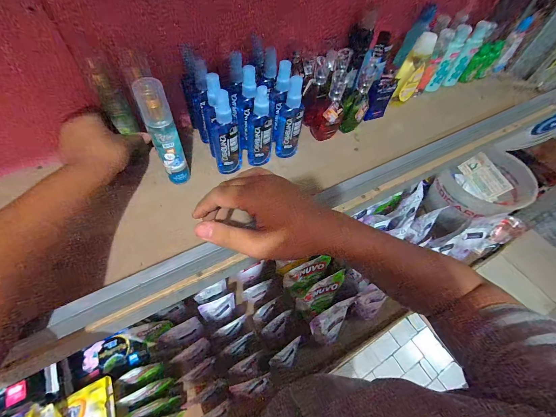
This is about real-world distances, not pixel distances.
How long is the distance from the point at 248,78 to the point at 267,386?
0.62m

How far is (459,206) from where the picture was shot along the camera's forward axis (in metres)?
0.79

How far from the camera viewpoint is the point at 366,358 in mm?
1289

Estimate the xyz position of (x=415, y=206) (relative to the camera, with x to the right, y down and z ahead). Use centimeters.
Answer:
(44.3, -0.6, 81.4)

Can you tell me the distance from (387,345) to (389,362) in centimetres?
10.0

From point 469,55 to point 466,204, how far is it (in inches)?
15.83

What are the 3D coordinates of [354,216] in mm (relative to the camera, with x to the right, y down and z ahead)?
(237, 24, 785)

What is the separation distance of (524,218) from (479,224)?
198 mm

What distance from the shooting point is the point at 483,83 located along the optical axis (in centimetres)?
65.9

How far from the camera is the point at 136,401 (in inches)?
20.65

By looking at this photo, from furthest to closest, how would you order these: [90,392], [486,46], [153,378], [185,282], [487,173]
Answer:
1. [487,173]
2. [486,46]
3. [153,378]
4. [90,392]
5. [185,282]

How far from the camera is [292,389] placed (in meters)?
0.57

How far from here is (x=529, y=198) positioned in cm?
76.3

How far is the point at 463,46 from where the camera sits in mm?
575

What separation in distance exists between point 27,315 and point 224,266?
0.637ft

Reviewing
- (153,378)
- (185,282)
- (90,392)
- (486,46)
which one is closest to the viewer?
(185,282)

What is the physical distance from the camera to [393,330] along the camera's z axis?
1.34 meters

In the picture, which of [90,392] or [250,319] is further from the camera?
[250,319]

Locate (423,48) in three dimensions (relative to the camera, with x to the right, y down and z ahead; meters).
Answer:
(0.295, -0.323, 0.512)

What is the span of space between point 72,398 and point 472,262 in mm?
1128

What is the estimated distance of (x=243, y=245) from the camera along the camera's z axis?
9.76 inches

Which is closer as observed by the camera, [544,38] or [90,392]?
[90,392]

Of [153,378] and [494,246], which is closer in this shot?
[153,378]
